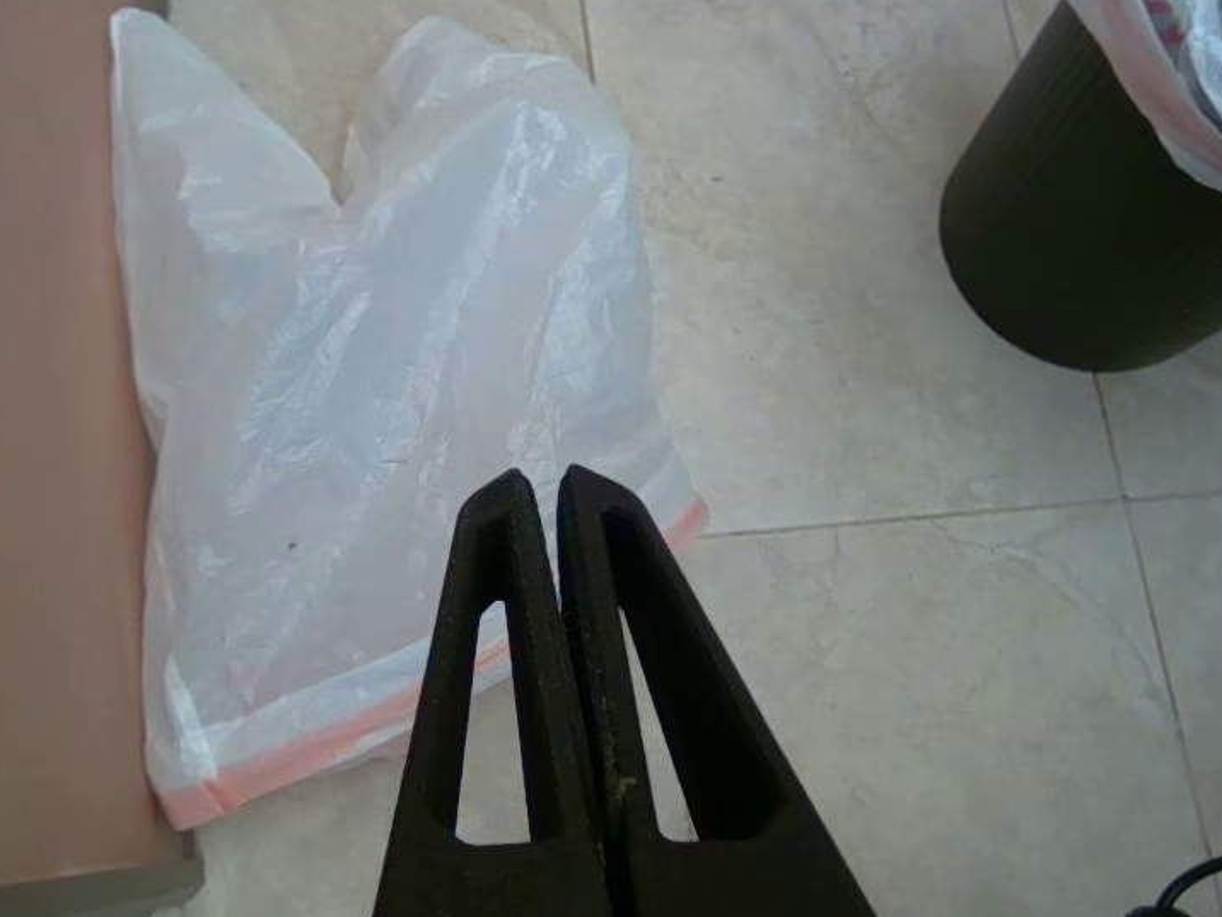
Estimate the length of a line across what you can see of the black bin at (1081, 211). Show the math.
Real size ≈ 18.4 cm
Endpoints: (982, 126), (1218, 329)
Apparent size = sqrt((1218 - 982)^2 + (329 - 126)^2) = 311 px
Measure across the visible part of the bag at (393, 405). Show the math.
Real size ≈ 26.9 cm
Endpoints: (147, 419), (650, 392)
Apparent size = sqrt((650 - 147)^2 + (419 - 392)^2) = 504 px
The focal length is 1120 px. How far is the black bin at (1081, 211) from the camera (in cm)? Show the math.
Distance = focal length * real size / apparent size = 1120 * 18.4 / 311 = 66.3 cm
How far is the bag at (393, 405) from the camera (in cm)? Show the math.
Distance = focal length * real size / apparent size = 1120 * 26.9 / 504 = 59.8 cm
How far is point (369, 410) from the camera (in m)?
0.583
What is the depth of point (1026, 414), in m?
0.727
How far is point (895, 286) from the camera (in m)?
0.751
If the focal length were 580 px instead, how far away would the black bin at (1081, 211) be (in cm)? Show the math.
Distance = focal length * real size / apparent size = 580 * 18.4 / 311 = 34.3 cm
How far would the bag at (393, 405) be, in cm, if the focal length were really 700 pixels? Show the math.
Distance = focal length * real size / apparent size = 700 * 26.9 / 504 = 37.4 cm
